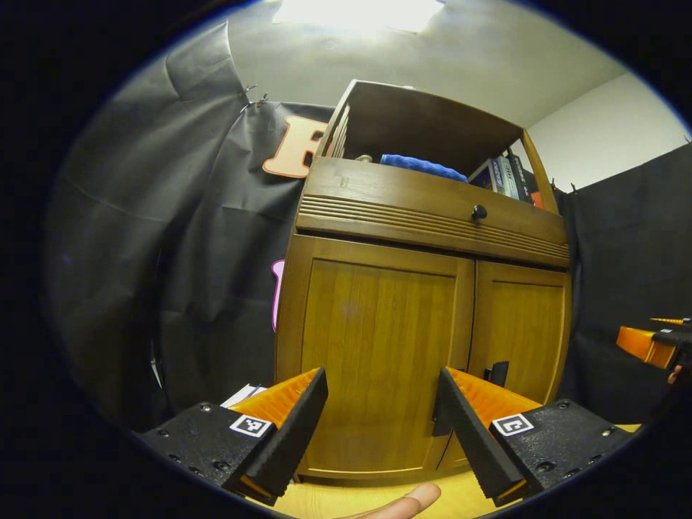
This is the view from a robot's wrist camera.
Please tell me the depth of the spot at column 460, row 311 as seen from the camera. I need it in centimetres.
28.8 cm or so.

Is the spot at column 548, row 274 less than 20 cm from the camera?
No

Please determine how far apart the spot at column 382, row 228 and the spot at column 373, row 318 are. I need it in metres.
It's about 0.138 m.

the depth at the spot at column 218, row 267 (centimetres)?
It's roughly 59.6 cm from the lens.

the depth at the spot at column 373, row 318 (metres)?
Somewhere near 0.283 m.

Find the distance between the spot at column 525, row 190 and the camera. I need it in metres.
0.455 m from the camera.

